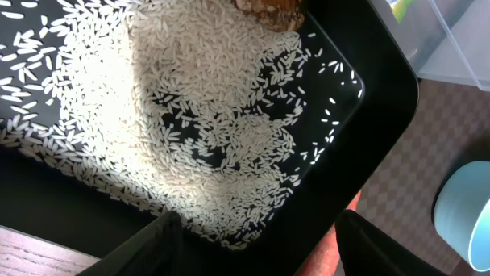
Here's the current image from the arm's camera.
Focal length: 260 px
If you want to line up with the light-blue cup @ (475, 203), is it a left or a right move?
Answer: Right
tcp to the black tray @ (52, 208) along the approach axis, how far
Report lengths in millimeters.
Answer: Roughly 23 mm
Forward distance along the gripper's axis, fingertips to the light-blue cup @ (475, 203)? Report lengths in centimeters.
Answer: Roughly 12.0 cm
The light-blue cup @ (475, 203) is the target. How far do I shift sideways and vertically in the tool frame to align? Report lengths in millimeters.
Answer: 205 mm right and 97 mm down
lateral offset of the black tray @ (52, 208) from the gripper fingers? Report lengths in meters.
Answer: 0.097 m left
